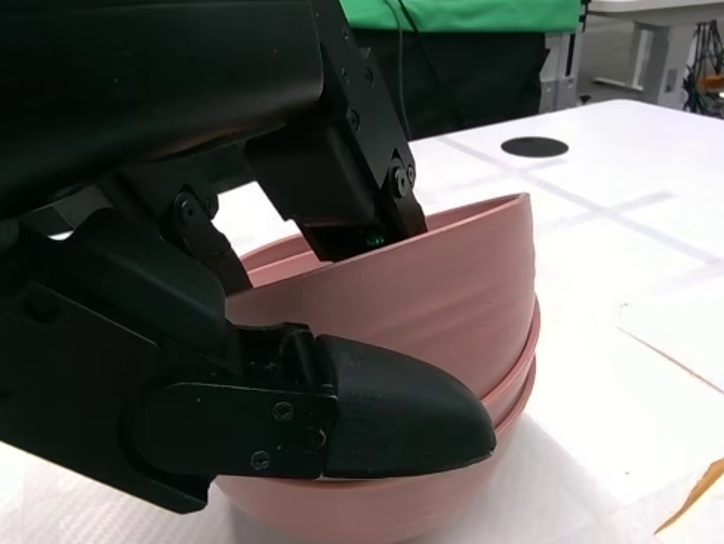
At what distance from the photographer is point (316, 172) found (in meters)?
0.123

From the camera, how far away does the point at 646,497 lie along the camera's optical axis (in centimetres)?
20.9

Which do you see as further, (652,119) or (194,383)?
(652,119)

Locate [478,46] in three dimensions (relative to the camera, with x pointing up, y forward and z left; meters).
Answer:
(0.342, 0.888, -0.177)

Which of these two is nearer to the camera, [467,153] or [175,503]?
[175,503]

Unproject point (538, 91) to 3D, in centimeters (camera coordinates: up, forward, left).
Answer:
(29.8, 96.9, -28.9)

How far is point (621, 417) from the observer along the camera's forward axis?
24.3 centimetres

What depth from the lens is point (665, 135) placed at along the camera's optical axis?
552mm

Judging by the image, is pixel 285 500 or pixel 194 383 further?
pixel 285 500

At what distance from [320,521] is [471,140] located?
47.5cm

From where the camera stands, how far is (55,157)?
5.9 centimetres

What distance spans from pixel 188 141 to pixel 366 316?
0.068 meters

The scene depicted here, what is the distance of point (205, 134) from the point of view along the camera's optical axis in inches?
2.94

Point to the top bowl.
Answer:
(444, 270)

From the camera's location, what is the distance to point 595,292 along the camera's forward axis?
0.325 meters

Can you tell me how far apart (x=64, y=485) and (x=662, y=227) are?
1.216 ft

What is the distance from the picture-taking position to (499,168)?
1.645 feet

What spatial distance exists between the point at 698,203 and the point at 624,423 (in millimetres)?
245
